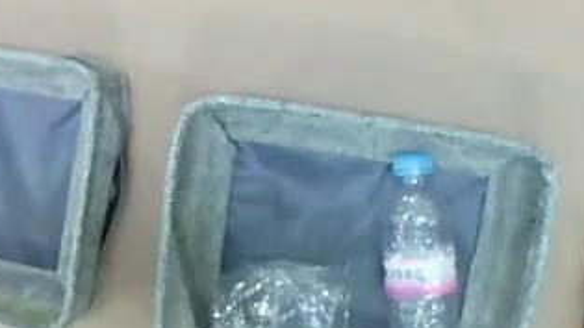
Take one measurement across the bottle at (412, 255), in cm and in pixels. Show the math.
True size ≈ 5.4 cm
Edges: (384, 255), (453, 255)
Size in pixels = 453 − 384 = 69 px
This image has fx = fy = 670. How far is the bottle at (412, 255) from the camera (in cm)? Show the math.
Depth = focal length × true size ÷ size in pixels = 670 × 5.4 ÷ 69 = 52.4 cm
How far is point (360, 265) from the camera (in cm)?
57.0
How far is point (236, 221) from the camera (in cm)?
55.6
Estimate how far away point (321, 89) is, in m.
0.544
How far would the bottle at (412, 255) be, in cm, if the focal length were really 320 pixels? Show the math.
Depth = focal length × true size ÷ size in pixels = 320 × 5.4 ÷ 69 = 25.0 cm
